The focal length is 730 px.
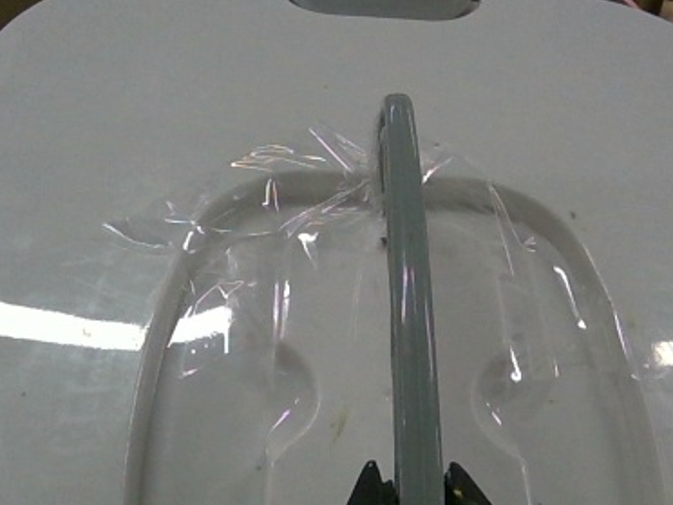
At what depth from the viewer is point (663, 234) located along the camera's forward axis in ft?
0.58

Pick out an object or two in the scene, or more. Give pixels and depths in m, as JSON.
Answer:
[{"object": "lid", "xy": [28, 241], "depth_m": 0.164}]

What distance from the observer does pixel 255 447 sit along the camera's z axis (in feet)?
0.43

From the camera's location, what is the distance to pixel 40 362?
0.465ft

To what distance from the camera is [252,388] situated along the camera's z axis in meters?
0.14

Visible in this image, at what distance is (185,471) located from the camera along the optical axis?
5.08 inches

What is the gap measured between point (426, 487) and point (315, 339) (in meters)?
0.07

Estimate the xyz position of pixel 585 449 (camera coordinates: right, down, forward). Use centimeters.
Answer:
(4.7, 3.8, 13.5)

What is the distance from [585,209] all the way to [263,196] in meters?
0.08

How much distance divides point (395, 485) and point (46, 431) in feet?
0.25

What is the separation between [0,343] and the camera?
14.5cm

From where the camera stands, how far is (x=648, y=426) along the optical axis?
13.9 centimetres

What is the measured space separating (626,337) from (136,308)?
4.10 inches

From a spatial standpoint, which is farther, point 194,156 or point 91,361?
point 194,156

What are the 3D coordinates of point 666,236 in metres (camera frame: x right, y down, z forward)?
(0.080, -0.004, 0.176)

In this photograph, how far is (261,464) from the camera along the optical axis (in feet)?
0.43

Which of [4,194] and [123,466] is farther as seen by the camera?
[4,194]

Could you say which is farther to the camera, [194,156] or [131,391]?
[194,156]
